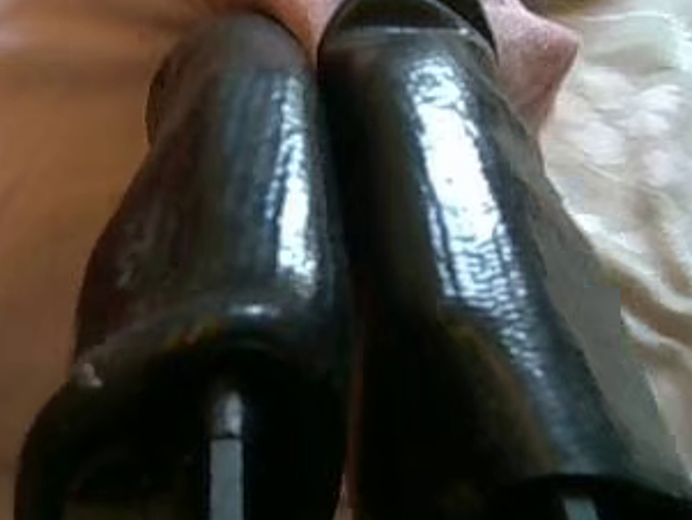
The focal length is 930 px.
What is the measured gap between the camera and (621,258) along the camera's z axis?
17.78 inches

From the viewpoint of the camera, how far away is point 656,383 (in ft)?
1.35

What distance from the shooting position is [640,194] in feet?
1.57

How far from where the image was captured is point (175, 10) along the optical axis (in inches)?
3.68

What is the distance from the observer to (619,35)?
21.64 inches

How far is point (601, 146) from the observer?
1.626ft

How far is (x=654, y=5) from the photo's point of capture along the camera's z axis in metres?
0.57

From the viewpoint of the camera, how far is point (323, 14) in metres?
0.08

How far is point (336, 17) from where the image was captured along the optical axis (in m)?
0.08
